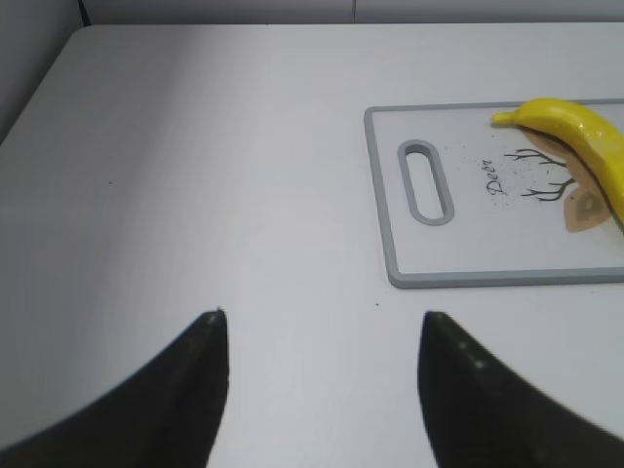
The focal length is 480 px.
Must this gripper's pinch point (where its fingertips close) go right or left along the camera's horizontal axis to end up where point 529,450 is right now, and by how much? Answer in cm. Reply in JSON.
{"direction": "right", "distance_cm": 2.7}

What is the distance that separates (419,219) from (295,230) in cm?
11.0

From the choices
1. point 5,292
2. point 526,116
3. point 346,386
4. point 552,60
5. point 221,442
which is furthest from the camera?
point 552,60

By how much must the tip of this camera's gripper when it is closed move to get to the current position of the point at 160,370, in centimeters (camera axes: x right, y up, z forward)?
(-3.0, 0.5, -3.2)

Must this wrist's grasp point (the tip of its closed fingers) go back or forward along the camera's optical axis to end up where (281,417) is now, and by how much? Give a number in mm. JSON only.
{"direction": "forward", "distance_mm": 206}

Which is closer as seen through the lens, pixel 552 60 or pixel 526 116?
pixel 526 116

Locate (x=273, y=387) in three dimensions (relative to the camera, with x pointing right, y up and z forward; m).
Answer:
(-0.029, -0.118, 0.339)

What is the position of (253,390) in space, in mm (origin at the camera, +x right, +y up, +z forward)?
(-43, -120, 338)

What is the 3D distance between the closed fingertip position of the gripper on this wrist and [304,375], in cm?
23.8

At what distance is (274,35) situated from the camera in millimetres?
637

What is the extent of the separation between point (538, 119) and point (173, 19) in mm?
511

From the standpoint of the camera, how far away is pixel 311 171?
1.559 feet

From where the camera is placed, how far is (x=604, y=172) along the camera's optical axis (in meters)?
0.433

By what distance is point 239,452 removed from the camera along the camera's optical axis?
313 mm

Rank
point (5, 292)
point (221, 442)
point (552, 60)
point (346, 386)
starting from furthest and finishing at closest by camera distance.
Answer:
point (552, 60)
point (5, 292)
point (346, 386)
point (221, 442)

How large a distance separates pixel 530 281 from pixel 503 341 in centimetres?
6.1

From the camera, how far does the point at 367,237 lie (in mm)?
421

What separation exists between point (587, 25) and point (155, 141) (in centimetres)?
56.9

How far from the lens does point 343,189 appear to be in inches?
18.04

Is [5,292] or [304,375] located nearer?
[304,375]

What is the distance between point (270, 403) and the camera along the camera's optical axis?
1.091 ft

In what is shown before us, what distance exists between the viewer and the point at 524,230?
41.6 cm

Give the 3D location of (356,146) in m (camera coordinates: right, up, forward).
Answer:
(0.043, 0.076, 0.497)

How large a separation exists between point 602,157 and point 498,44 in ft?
0.792

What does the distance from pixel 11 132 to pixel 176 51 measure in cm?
21.6

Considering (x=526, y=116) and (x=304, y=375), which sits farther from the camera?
(x=526, y=116)

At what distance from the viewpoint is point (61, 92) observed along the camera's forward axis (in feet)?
1.856
